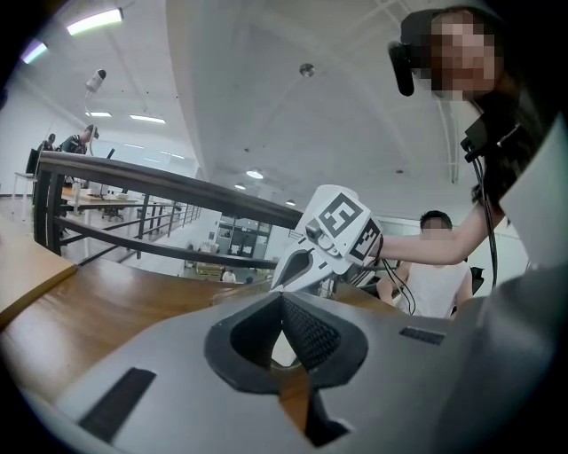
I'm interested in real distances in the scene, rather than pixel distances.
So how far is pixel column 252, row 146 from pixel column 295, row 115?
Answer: About 5.3 feet.
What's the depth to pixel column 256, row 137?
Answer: About 10.0 feet.
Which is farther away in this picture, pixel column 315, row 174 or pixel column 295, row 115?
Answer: Pixel column 315, row 174.
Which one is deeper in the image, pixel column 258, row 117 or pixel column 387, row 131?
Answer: Pixel column 258, row 117.
